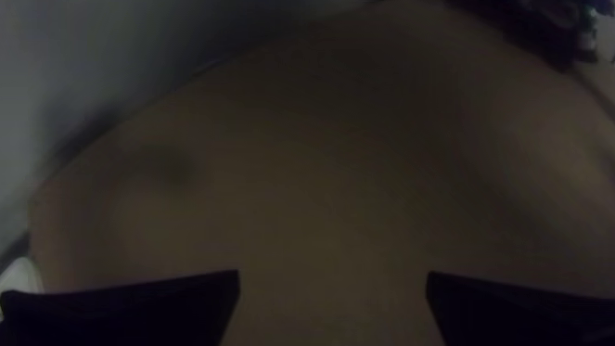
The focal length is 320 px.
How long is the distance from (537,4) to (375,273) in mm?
586

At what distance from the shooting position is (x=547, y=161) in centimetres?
34.9

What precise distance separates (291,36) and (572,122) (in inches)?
19.88

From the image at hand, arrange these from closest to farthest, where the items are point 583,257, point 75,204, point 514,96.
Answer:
point 583,257 → point 75,204 → point 514,96

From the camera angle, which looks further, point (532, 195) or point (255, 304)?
point (532, 195)

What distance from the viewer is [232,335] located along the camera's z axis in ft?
0.88

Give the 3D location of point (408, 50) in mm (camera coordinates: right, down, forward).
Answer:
(165, -208, 491)

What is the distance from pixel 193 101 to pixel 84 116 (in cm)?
26.4

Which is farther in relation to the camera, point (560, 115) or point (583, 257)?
point (560, 115)

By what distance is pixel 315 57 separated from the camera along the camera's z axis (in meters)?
0.49

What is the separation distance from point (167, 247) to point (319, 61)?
1.134 feet

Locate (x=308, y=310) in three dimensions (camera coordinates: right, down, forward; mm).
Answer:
(0, 127, 279)

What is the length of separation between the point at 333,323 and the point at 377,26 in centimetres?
50.2

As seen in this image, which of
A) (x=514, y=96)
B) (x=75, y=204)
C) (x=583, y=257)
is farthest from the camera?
(x=514, y=96)

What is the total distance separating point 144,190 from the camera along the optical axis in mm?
373

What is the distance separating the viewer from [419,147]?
1.226 ft

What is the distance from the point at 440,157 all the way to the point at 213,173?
274 mm

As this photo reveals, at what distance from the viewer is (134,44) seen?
1.592 ft

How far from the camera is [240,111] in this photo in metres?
0.43

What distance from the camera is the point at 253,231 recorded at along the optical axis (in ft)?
1.08

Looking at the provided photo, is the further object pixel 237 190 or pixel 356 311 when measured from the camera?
pixel 237 190

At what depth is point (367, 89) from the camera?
0.44m

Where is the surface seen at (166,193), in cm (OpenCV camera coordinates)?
(-17.4, 2.2, 36.6)
